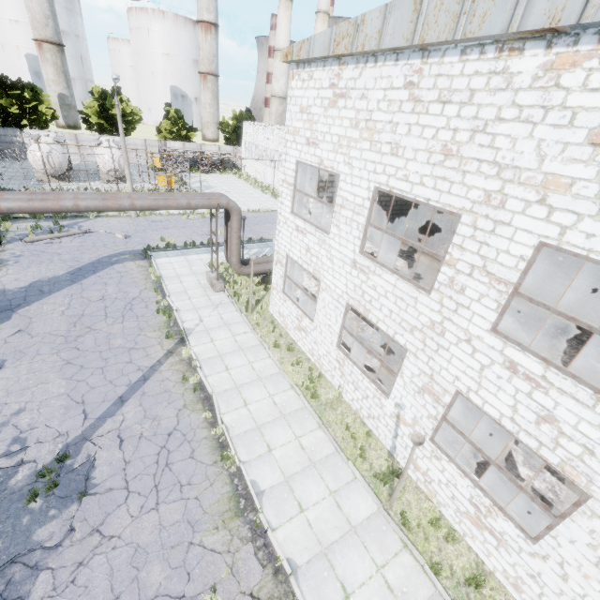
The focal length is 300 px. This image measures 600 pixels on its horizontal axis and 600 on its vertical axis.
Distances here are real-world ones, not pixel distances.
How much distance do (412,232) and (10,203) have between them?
58.5 feet

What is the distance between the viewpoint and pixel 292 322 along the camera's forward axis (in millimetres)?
14664

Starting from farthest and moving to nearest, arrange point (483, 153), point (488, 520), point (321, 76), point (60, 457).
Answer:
point (321, 76) > point (60, 457) > point (488, 520) > point (483, 153)

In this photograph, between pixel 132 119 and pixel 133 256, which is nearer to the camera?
pixel 133 256

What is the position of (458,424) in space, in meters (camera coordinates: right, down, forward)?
(5.89, 4.60, 11.12)

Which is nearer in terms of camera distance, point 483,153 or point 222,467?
point 483,153

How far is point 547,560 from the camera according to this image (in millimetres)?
6508

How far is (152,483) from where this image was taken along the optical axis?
27.8 feet

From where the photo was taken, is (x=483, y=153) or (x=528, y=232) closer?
(x=528, y=232)

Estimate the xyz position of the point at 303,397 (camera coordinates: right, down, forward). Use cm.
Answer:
(13, 378, 1159)

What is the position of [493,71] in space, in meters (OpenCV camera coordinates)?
(3.72, -4.39, 5.77)

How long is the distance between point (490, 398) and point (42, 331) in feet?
55.3

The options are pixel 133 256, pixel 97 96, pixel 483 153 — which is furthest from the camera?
pixel 97 96

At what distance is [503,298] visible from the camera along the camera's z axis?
6.33 meters

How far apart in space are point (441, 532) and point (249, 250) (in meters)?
20.1

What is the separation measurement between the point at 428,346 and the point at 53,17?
103 metres

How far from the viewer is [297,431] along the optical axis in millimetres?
10469

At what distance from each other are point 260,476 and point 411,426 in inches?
190

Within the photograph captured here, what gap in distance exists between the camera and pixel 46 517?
24.6ft

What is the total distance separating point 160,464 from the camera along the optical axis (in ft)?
29.4

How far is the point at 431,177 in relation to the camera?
23.7 ft

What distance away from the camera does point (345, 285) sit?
10.7m

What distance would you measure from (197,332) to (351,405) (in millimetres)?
7838
